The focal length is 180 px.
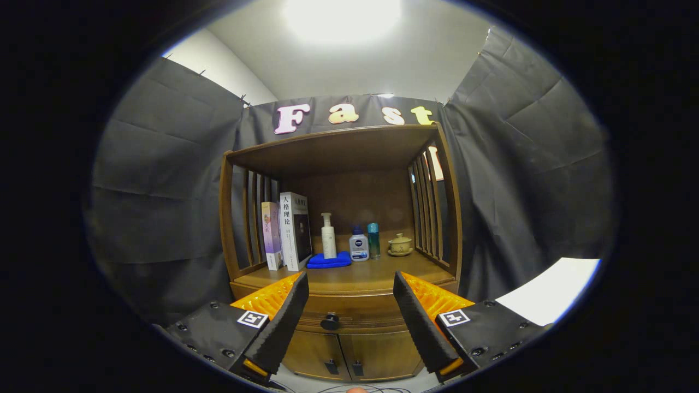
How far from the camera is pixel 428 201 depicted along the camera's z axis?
50.1 cm

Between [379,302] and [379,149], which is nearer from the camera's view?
[379,302]

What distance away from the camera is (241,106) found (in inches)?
44.56

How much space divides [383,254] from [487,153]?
3.513 ft

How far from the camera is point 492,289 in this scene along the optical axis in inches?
27.84

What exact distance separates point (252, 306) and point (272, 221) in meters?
0.468

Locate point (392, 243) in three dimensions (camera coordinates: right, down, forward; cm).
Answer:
(13.3, 15.8, 59.5)

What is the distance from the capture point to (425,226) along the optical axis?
0.531 metres

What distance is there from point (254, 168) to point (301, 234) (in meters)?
0.298

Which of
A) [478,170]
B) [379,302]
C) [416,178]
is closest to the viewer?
[379,302]

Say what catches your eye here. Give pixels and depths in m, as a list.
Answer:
- drawer (349,312): 0.320 m
- bench (360,275): 0.435 m

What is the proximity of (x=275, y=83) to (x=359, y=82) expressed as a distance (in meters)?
1.390

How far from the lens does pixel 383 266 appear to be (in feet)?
1.625

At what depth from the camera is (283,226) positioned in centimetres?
49.9

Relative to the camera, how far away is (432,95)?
80.36 inches

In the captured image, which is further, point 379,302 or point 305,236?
point 305,236

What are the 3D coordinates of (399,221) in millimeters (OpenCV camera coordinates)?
(177, 79, 689)

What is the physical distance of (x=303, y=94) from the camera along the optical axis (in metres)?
2.453
